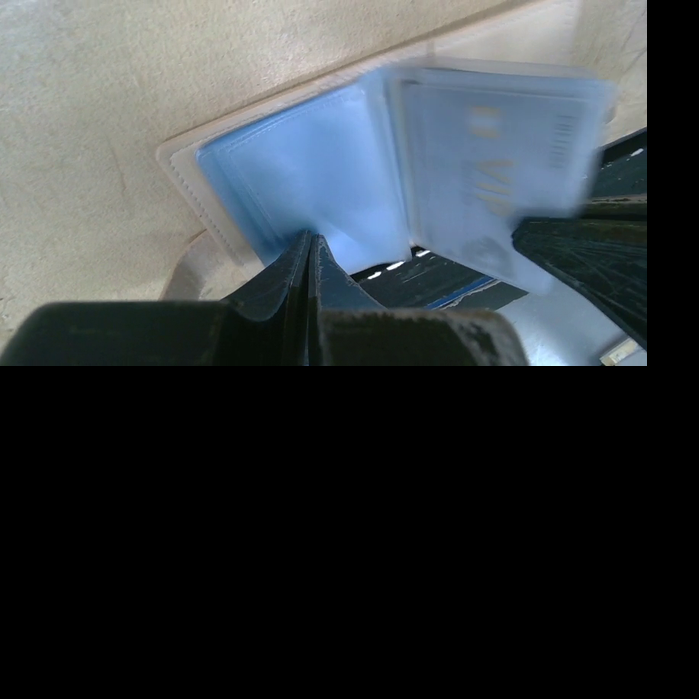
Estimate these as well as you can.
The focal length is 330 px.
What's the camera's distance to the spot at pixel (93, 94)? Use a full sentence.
The spot at pixel (93, 94) has a depth from the camera of 9.5 cm.
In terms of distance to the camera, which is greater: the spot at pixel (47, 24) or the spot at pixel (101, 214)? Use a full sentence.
From the camera's viewpoint, the farther of the spot at pixel (47, 24) and the spot at pixel (101, 214) is the spot at pixel (101, 214).
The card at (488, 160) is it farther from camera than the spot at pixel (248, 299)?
yes
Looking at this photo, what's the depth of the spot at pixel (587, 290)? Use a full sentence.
The distance between the camera and the spot at pixel (587, 290) comes out to 10.2 cm.
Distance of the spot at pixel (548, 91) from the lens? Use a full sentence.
The estimated depth of the spot at pixel (548, 91) from the camera is 8.5 cm.
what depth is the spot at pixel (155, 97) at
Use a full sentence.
In camera coordinates, the spot at pixel (155, 97) has a depth of 10.1 cm.
